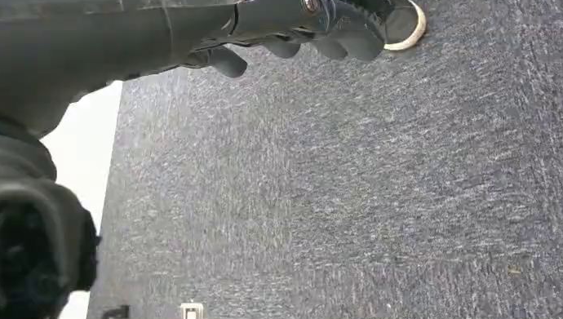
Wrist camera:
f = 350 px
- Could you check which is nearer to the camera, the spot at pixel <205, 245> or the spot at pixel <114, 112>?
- the spot at pixel <205, 245>
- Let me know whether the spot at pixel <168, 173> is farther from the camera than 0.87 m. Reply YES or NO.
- YES
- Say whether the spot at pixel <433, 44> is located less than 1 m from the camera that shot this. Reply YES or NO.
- YES
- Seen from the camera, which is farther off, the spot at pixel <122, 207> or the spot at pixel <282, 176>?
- the spot at pixel <122, 207>
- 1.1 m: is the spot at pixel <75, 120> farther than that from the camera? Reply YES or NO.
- YES
